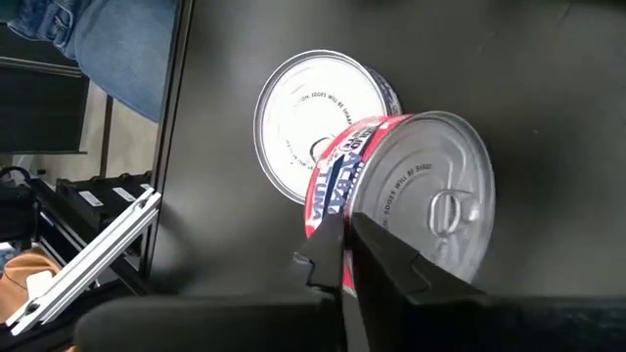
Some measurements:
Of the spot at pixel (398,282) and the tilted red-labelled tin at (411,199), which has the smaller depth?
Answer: spot at pixel (398,282)
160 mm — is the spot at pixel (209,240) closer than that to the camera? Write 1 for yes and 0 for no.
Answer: 0
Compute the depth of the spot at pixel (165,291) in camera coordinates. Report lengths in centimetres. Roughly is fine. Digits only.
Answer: 34
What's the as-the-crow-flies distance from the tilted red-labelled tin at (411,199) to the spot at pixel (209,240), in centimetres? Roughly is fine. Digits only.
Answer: 22
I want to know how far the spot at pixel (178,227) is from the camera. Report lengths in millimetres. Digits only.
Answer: 318
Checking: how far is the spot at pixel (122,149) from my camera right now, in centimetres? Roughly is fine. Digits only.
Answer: 233
